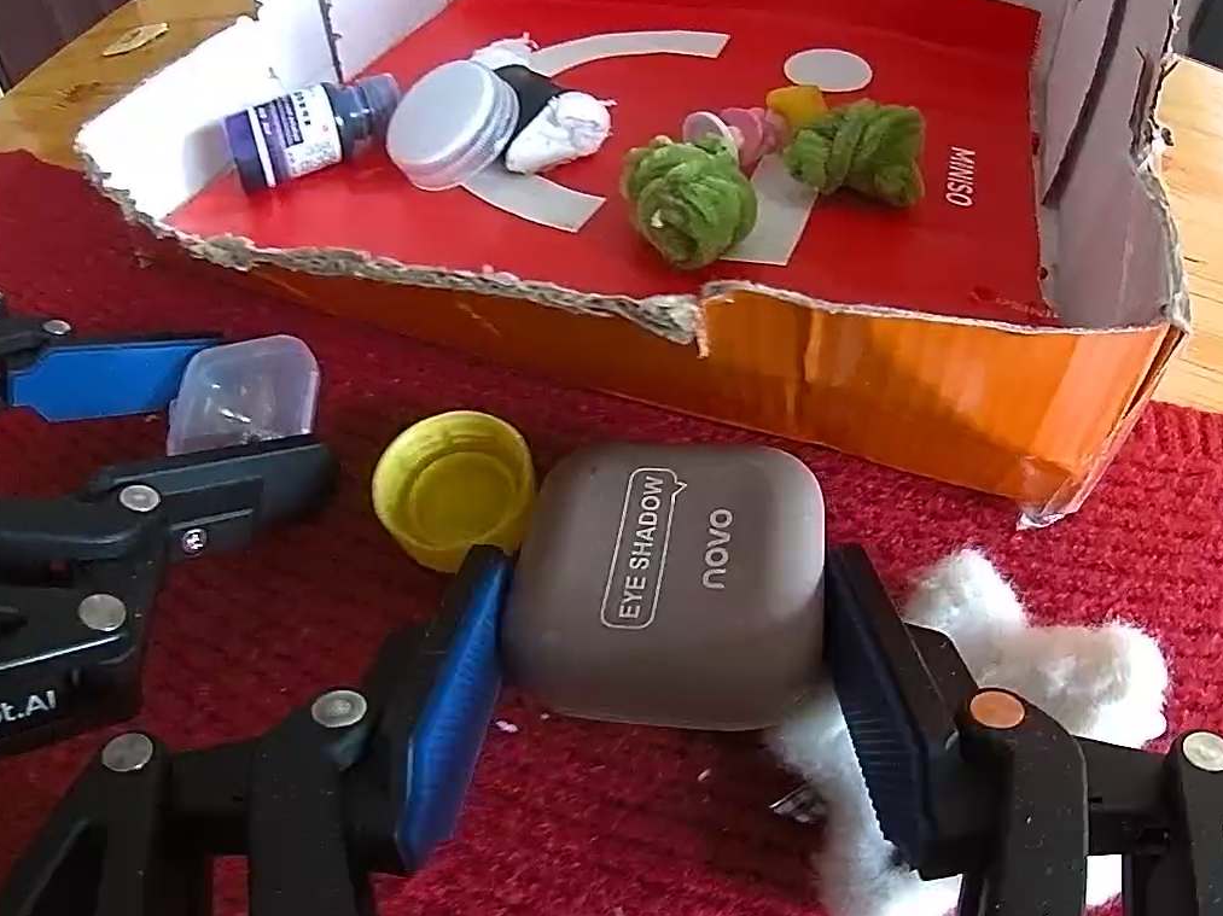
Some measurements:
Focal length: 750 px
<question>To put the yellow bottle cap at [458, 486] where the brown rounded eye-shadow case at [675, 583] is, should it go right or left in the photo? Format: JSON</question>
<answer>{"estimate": "right"}</answer>
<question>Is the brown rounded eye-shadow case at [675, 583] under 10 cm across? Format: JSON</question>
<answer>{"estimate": true}</answer>
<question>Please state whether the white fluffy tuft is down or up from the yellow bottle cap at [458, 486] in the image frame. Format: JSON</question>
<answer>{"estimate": "down"}</answer>
